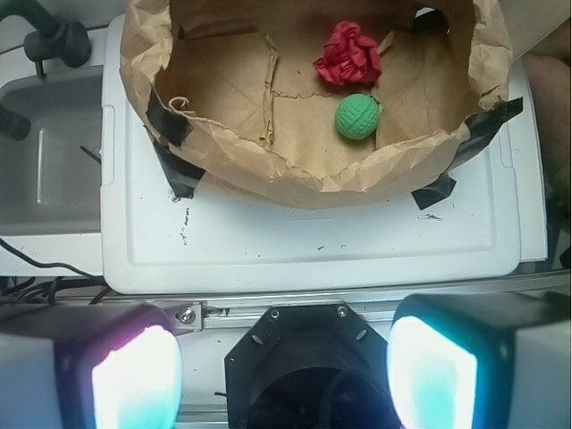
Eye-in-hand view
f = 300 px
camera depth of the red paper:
254 millimeters
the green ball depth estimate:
255 millimeters
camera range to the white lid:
282 millimeters
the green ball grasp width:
39 millimeters
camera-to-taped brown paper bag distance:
159 millimeters
